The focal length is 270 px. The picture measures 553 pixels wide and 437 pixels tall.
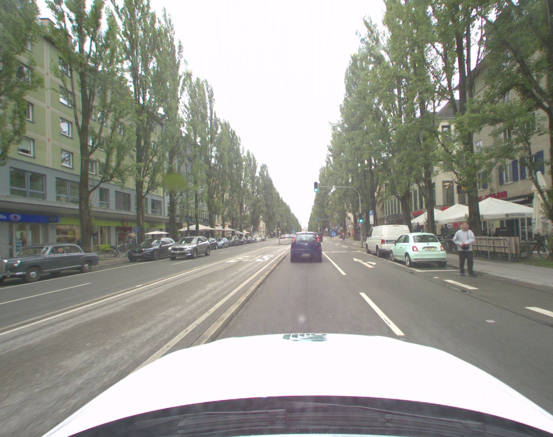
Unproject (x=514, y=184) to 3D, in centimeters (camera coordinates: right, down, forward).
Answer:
(1874, -264, 1976)

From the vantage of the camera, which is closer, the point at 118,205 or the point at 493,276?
the point at 493,276

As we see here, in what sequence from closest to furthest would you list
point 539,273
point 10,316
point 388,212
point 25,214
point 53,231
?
point 10,316, point 539,273, point 25,214, point 53,231, point 388,212

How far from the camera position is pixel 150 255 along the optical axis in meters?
19.9

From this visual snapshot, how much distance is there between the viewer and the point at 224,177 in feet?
187

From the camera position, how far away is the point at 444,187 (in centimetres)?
3236

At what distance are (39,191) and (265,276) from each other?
83.8 ft

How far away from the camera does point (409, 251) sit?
10976mm

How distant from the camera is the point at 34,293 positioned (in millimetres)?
8908

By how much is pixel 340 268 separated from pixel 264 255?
26.3ft

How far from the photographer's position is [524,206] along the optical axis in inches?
607

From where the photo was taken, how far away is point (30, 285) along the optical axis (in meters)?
11.0

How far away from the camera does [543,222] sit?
12573 millimetres

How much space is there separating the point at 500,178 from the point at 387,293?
2268cm

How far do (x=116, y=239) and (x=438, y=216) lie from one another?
34134mm

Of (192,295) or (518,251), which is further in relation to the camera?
(518,251)

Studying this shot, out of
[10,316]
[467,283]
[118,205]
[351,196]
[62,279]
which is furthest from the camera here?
[351,196]

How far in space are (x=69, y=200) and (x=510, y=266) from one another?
33592mm

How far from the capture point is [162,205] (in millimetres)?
43535

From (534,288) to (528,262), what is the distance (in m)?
5.21

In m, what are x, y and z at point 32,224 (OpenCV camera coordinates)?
(-19.61, 0.56, 24.10)

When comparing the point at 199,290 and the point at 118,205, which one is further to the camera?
the point at 118,205

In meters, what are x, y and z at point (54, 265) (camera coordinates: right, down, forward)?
(-9.52, 2.02, 12.67)
